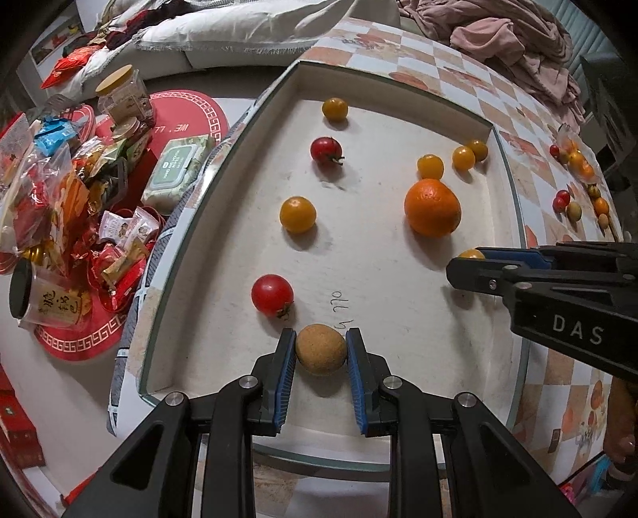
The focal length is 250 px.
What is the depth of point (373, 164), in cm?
17.3
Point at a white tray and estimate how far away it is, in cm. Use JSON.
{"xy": [223, 167], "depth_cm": 12.8}
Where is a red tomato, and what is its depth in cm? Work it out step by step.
Position in the image: (272, 295)
Edges: (253, 285), (290, 306)
Size in the image = sqrt((290 - 253)**2 + (306 - 285)**2) = 43 px
Actual size ~ 2.2 cm
Distance from the camera = focal length * actual size / size in the image = 250 * 2.2 / 43 = 12.8 cm
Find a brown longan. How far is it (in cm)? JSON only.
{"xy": [320, 350], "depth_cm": 10.5}
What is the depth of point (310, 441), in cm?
10.8
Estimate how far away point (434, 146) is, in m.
0.19
